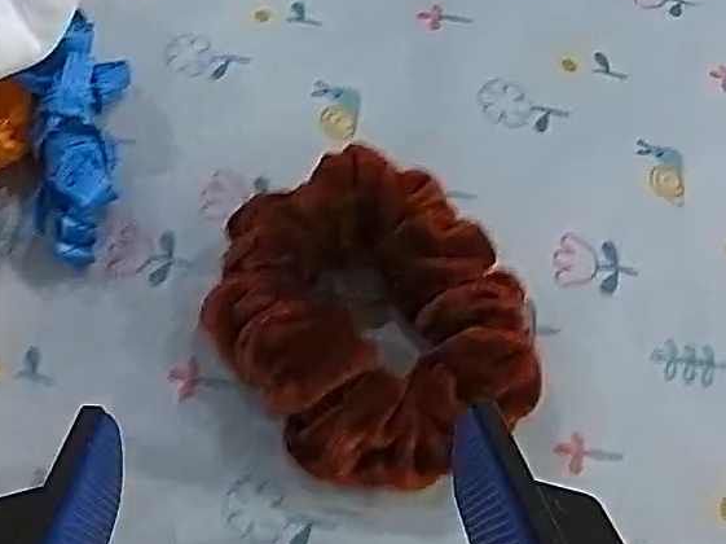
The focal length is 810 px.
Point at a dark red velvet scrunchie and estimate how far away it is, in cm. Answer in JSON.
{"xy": [378, 430], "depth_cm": 16.6}
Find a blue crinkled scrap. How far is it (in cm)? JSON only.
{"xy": [69, 91], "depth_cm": 22.0}
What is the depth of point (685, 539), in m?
0.169
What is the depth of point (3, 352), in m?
0.205
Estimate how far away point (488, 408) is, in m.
0.116
